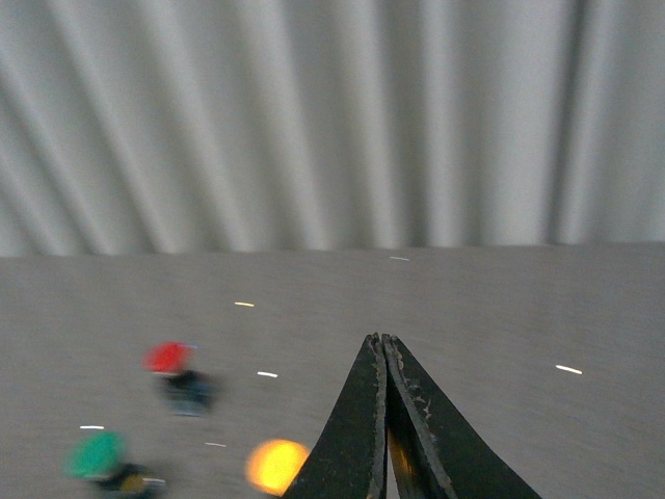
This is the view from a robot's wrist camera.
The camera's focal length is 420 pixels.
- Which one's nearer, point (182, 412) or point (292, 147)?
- Point (182, 412).
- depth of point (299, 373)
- Approx. 17.9 in.
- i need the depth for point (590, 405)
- Approx. 14.4 in.
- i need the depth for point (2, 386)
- Approx. 20.2 in.
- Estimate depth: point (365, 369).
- Approx. 3.3 in.
